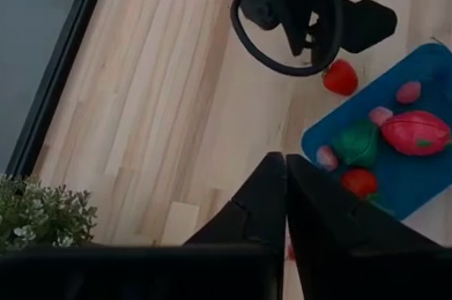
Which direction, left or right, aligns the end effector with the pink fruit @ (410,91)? right
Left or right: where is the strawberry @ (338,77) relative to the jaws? right
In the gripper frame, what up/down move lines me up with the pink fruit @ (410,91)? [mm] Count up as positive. -73
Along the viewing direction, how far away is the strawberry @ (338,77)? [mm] 463
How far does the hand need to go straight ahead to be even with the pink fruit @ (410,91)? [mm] 317
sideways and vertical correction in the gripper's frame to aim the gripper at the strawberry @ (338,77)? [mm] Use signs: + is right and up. 97, -66
